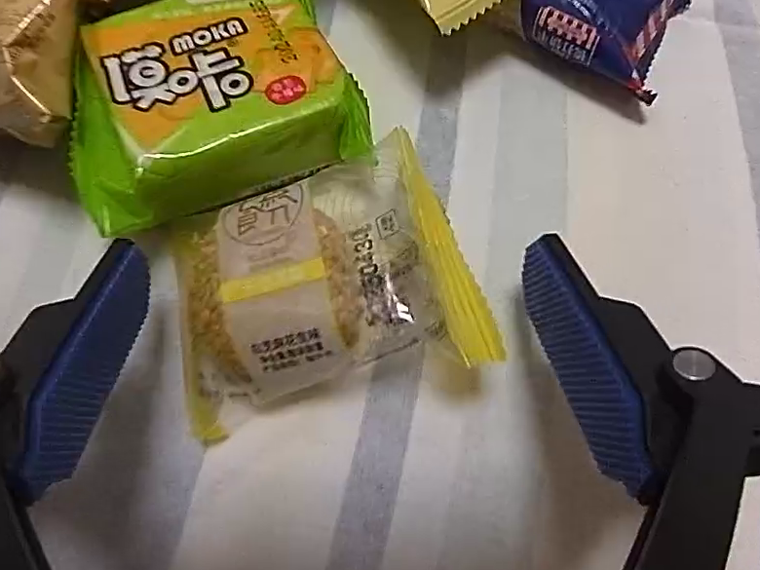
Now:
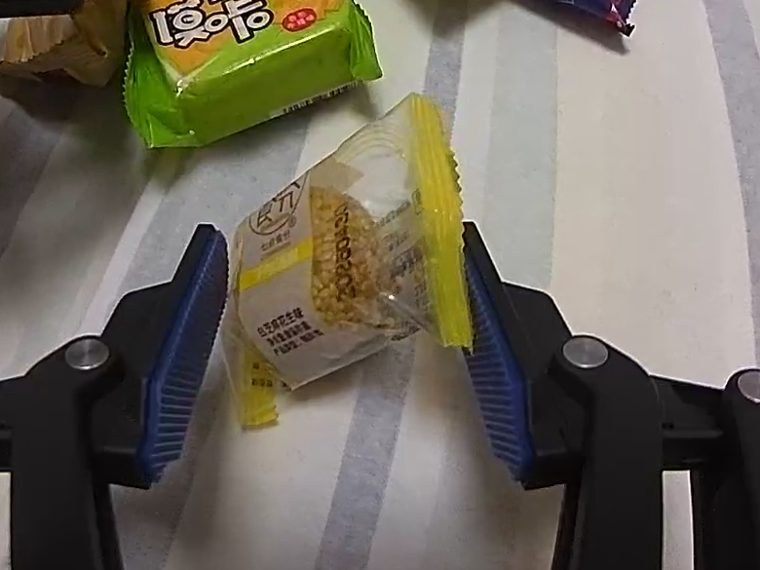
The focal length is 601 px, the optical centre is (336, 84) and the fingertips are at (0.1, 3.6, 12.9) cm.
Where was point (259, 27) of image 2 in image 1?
[237, 94]
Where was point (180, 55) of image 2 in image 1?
[140, 119]
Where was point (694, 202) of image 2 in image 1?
[714, 303]
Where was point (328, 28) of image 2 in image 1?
[321, 105]
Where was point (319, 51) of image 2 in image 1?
[307, 129]
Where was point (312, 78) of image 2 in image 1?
[294, 156]
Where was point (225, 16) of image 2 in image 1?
[194, 73]
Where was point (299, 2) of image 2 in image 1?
[284, 66]
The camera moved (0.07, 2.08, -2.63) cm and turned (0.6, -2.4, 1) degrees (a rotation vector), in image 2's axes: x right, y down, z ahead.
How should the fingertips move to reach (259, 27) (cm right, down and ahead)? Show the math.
Match in image 1: (237, 94)
Lens distortion: small
Without the rotation = (237, 94) rotated by (-0.6, 2.4, -1) degrees = (263, 102)
Disparity in y = 102 - 27 = 75 px
Pixels from centre = 102 - 84 = 18 px
Depth = (focal length · move down - pixels from centre · move ahead) / disparity = (601 · 2.08 - 18 · (-2.63)) / 75 = (1250.08 - (-47.34)) / 75 = 1297.42 / 75 = 17.3 cm
Right of the camera = (x - centre x) · depth / focal length = (259 - 336) · 17.3 / 601 = -2.2 cm
Down from the camera = (y - centre y) · depth / focal length = (27 - 84) · 17.3 / 601 = -1.6 cm
Offset = (right, down, depth) - fingertips = (-2.2, -1.6, 17.3) - (0.1, 3.6, 12.9) = (-2.3, -5.2, 4.4) cm
Between the fingers? no
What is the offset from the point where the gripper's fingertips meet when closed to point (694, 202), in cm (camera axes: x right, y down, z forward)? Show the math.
Match in image 1: (714, 303)
Lens distortion: too large to triangulate
Depth ≈ 13.9 cm
Right of the camera ≈ 9.6 cm
Down from the camera ≈ 3.2 cm
Offset = (right, down, depth) - fingertips = (9.6, 3.2, 13.9) - (0.1, 3.6, 12.9) = (9.5, -0.4, 1.0) cm
Between the fingers? no
